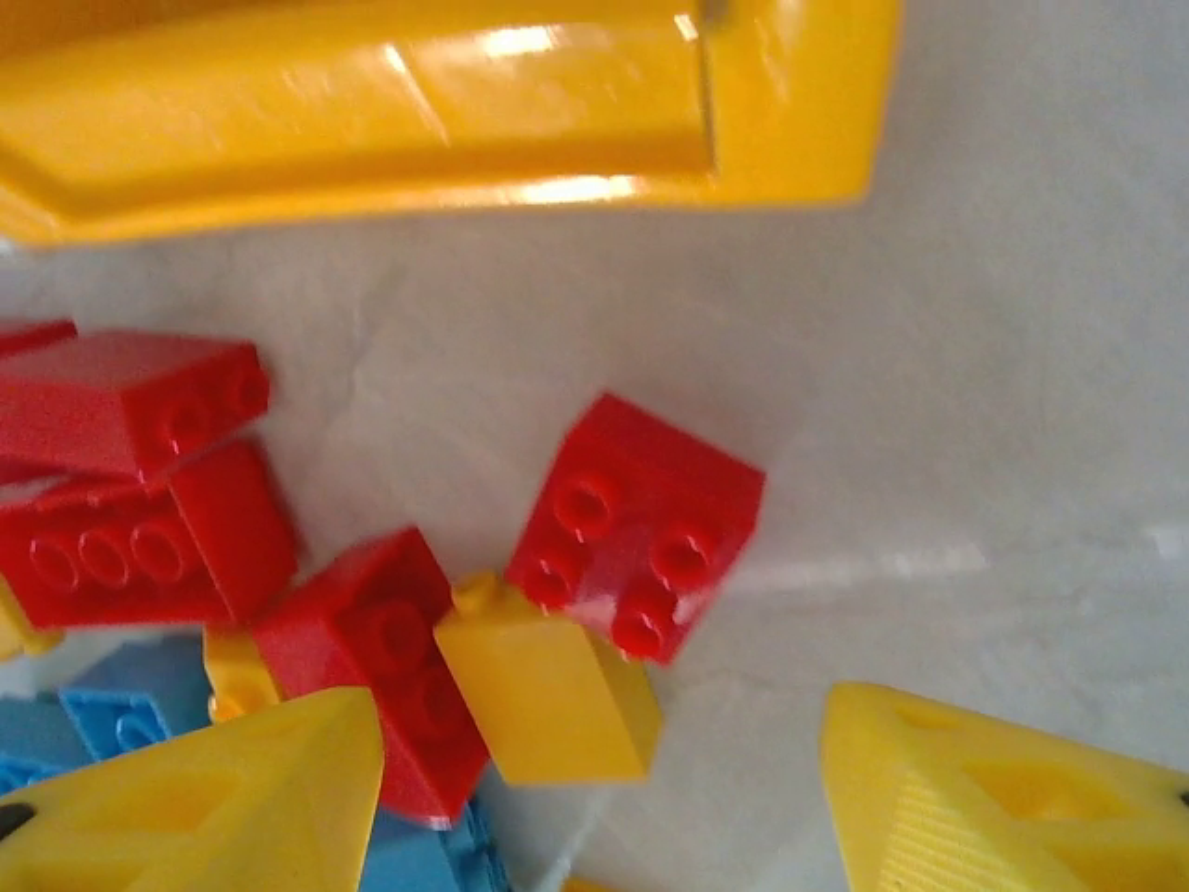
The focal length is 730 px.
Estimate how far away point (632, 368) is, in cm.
12.1
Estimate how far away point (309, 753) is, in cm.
7.3
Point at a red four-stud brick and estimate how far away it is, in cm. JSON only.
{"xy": [632, 523], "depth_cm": 10.8}
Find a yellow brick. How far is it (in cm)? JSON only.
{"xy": [548, 697], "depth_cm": 13.4}
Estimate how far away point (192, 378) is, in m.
0.129
